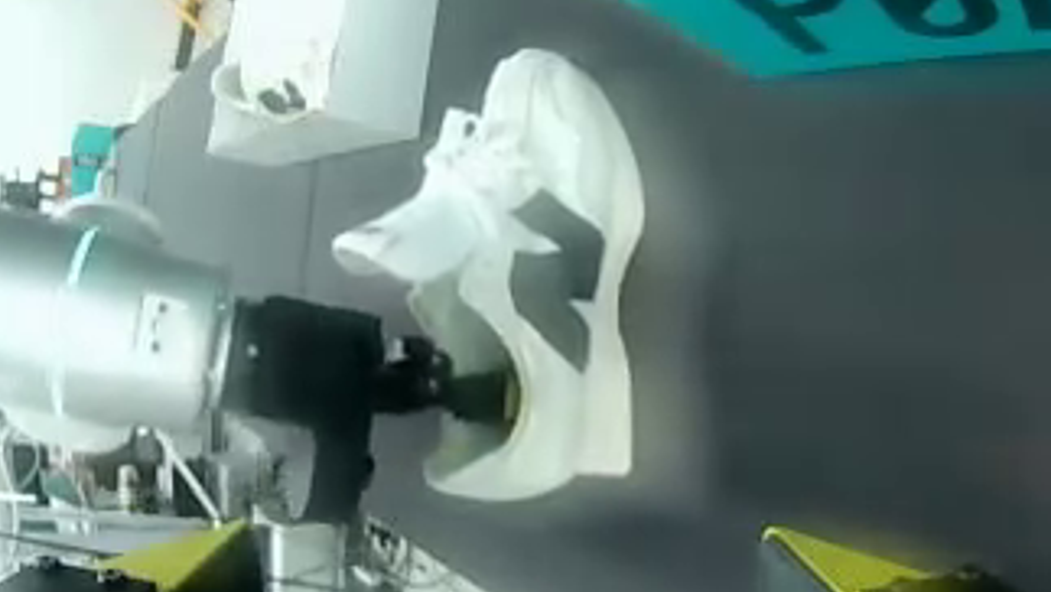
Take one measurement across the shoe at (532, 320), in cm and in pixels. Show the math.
Physical span ≈ 24.1 cm
Edges: (447, 114), (595, 472)
Apparent span = √((595 − 447)² + (472 − 114)²) = 387 px
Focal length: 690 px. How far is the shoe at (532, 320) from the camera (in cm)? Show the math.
Depth = focal length × physical span / apparent span = 690 × 24.1 / 387 = 43.0 cm
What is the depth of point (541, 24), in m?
0.50
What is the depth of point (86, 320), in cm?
26.9
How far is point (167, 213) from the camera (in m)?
1.44
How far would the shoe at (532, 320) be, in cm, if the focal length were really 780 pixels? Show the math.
Depth = focal length × physical span / apparent span = 780 × 24.1 / 387 = 48.6 cm
